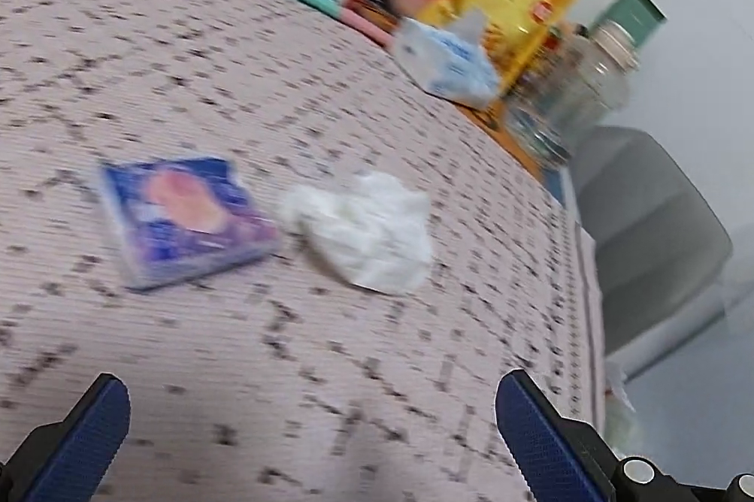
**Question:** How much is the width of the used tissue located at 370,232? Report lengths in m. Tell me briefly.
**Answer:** About 0.080 m across.

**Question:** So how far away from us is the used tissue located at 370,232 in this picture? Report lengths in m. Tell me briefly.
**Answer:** The depth is 0.215 m.

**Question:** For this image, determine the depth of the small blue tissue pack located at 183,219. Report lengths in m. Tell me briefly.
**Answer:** The small blue tissue pack located at 183,219 sits about 0.176 m away.

